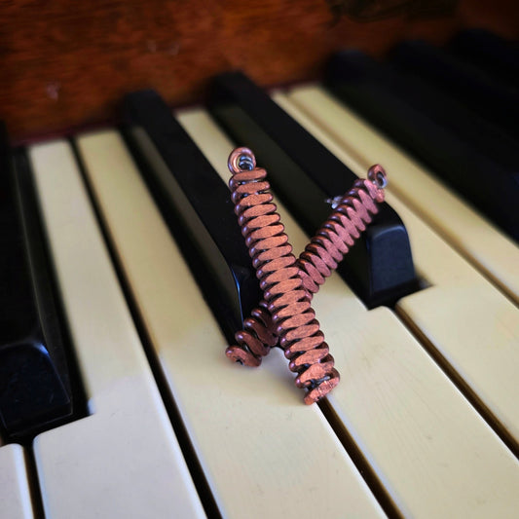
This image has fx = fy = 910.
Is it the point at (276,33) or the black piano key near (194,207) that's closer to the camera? the black piano key near (194,207)
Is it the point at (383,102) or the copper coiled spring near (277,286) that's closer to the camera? the copper coiled spring near (277,286)
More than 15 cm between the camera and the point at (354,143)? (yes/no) yes
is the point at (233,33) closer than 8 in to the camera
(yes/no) no
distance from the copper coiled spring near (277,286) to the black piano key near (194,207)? 0.035 m
